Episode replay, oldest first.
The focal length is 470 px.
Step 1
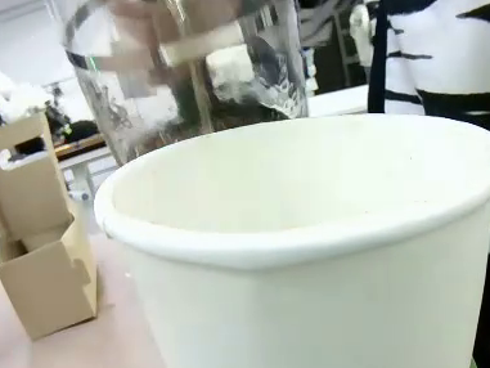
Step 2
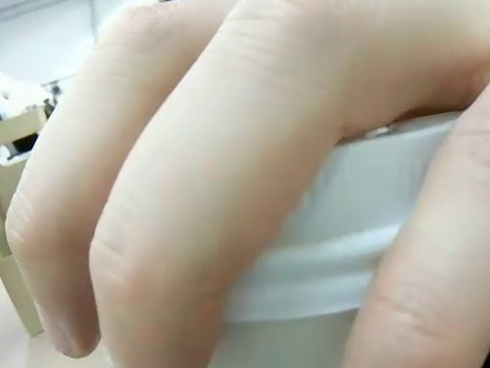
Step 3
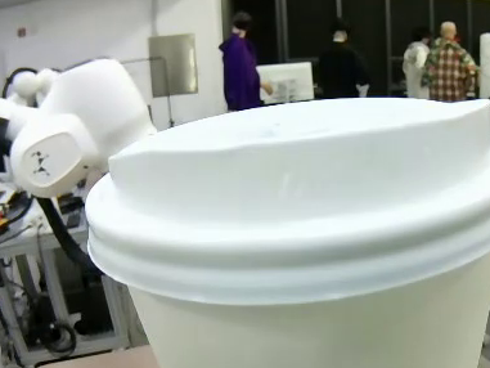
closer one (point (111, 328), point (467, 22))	point (111, 328)
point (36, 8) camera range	568.6 centimeters
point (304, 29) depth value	656.0 centimeters
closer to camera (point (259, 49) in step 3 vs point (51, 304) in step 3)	point (51, 304) in step 3
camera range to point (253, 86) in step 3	431.0 centimeters
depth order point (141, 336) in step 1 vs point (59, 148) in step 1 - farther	point (59, 148) in step 1
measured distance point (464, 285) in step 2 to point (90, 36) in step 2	660.4 centimeters
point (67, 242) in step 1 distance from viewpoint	46.5 centimeters
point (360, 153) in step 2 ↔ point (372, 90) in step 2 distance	1.0 centimeters
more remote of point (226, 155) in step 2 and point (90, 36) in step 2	point (90, 36) in step 2
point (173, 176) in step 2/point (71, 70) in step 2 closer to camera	point (173, 176) in step 2
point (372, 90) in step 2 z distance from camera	6.8 centimeters
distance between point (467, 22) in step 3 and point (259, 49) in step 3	354.6 centimeters
